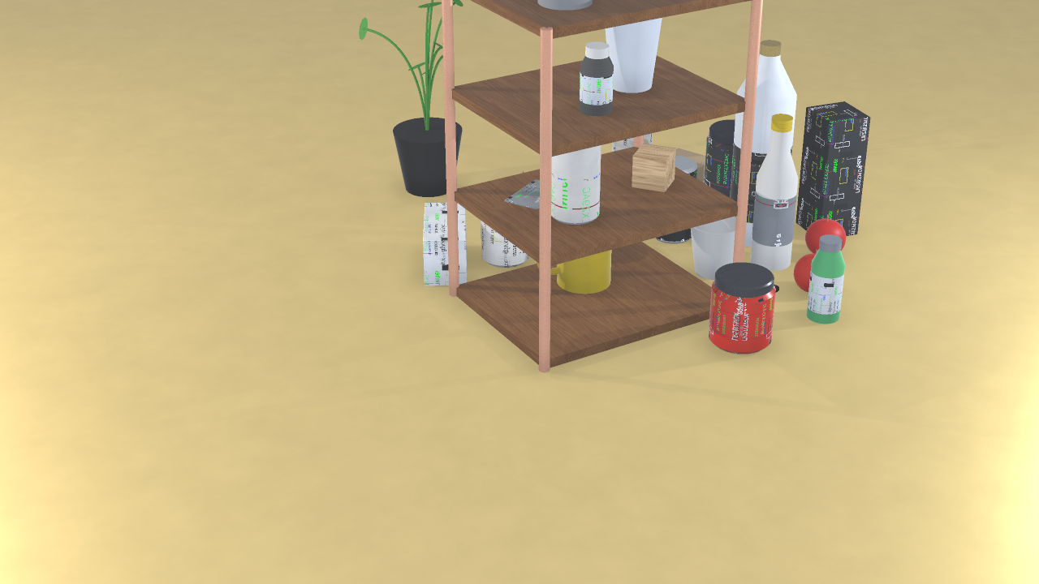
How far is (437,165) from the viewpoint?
2462mm

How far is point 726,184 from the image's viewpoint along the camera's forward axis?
7.835 feet

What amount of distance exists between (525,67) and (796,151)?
646 millimetres

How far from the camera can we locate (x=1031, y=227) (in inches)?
94.02

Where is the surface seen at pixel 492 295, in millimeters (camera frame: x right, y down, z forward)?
(-39, 5, 2159)

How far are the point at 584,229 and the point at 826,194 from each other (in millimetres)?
493

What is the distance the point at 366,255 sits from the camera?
7.557 ft

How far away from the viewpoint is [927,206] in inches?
96.82

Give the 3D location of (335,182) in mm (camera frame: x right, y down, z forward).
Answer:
(-308, -183, 2547)

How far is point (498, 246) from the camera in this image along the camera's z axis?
2.246 metres

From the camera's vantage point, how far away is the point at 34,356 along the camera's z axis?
2.037 m

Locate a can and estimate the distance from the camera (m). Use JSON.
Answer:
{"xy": [576, 186], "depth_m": 1.984}

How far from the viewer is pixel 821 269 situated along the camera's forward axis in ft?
6.818

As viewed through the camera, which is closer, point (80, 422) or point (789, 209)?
point (80, 422)

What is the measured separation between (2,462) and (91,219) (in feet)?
2.260

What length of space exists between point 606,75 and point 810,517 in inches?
24.08

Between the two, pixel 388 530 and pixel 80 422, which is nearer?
pixel 388 530

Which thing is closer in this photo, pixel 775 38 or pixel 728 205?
pixel 728 205
